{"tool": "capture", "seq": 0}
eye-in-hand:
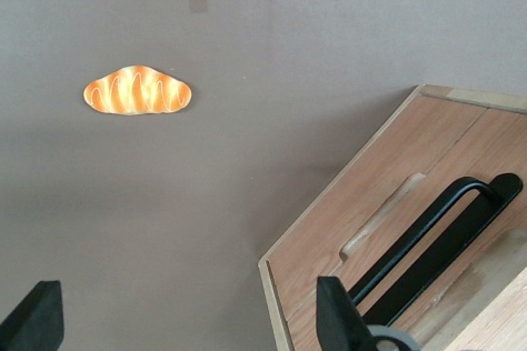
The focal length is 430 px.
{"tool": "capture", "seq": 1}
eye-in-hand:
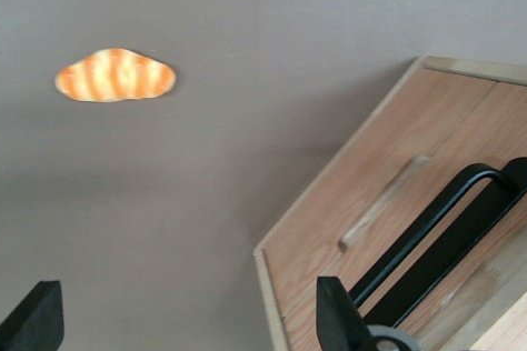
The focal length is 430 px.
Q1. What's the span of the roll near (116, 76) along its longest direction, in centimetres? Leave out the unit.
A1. 14.4

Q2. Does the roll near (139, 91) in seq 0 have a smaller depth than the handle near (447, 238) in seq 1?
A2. nope

